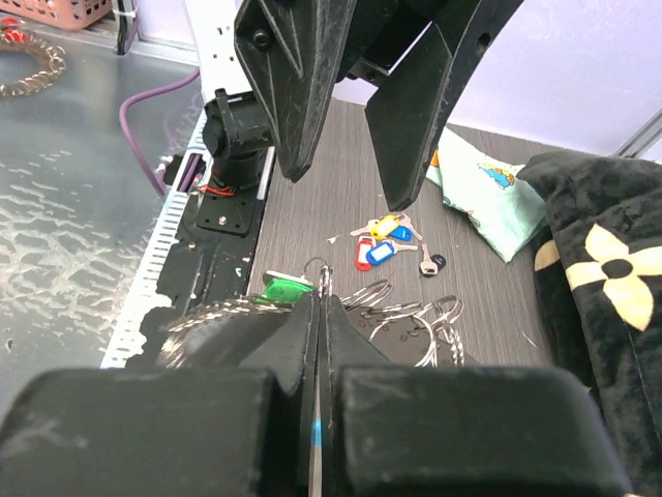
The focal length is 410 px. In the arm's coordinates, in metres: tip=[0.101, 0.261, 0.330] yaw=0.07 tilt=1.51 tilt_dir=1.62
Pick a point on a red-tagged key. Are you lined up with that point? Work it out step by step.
Red-tagged key: at (366, 242)
Spot straight below the gripper: (253, 459)
Error right in the picture ≈ 0.129 m
Error up in the picture ≈ 0.277 m
Picture right, in the arm's axes = (cos(yaw), sin(yaw)) = (cos(0.07), sin(0.07)) = (0.998, 0.070)
Picture up, in the arm's axes = (-sin(yaw), cos(yaw)) = (-0.070, 0.998)
Move = error right * picture right + error up * picture up = 0.129 * (0.998, 0.070) + 0.277 * (-0.070, 0.998) = (0.109, 0.285) m
Target = tip + move = (0.101, 0.261) + (0.109, 0.285) = (0.210, 0.546) m
Distance to move = sqrt(0.109^2 + 0.285^2) = 0.305 m
Lined up (within 0.02 m)? 0.305 >= 0.02, so no
